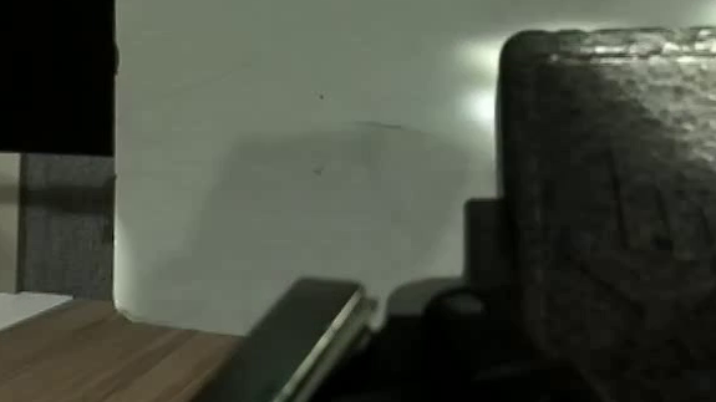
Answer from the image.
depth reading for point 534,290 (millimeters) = 149
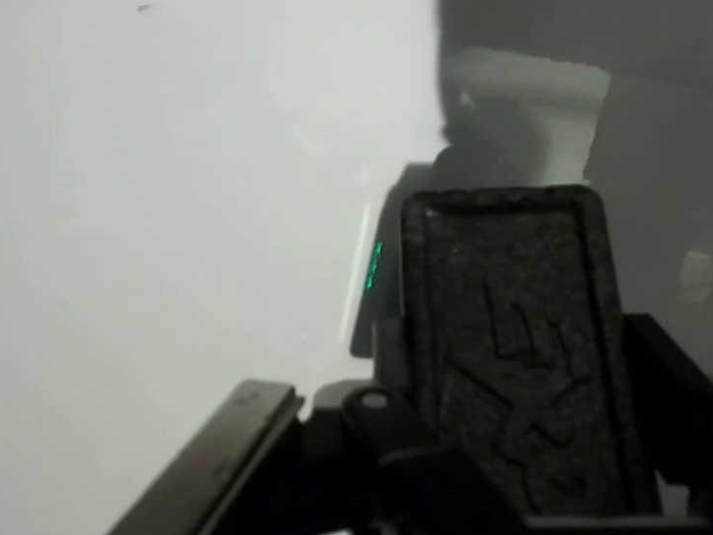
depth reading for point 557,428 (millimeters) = 144
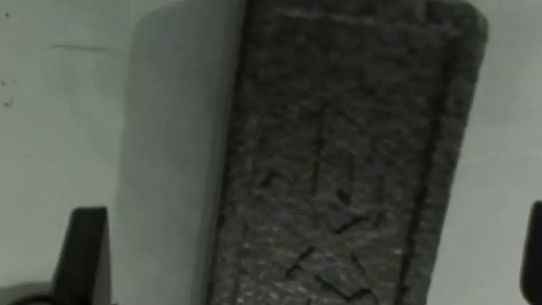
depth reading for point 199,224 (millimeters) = 206
